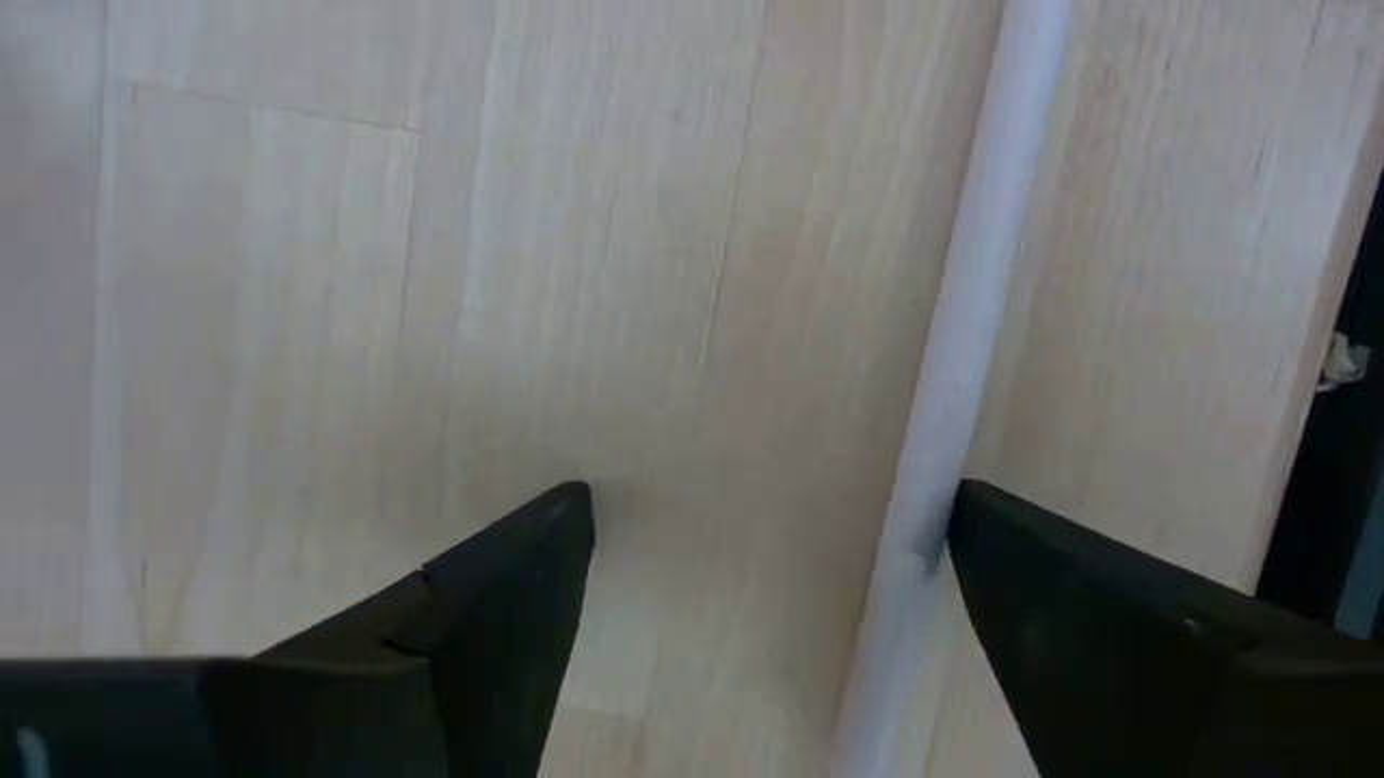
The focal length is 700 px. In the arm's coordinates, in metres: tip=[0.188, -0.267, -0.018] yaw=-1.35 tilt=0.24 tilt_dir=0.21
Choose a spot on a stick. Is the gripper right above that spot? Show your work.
Stick: at (950, 411)
Going straight down, the gripper lands at: (762, 517)
Offset right in the picture: about 0.027 m
Offset up in the picture: about 0.017 m
Picture right, in the arm's axes = (cos(yaw), sin(yaw)) = (cos(-1.35), sin(-1.35)) = (0.219, -0.976)
Picture up, in the arm's axes = (-sin(yaw), cos(yaw)) = (0.976, 0.219)
Move = offset right * picture right + offset up * picture up = 0.027 * (0.219, -0.976) + 0.017 * (0.976, 0.219) = (0.023, -0.023) m
Goal = tip + move = (0.188, -0.267) + (0.023, -0.023) = (0.211, -0.290) m
Length of the move = sqrt(0.023^2 + (-0.023)^2) = 0.033 m
Lined up (within 0.02 m)? 0.033 >= 0.02, so no
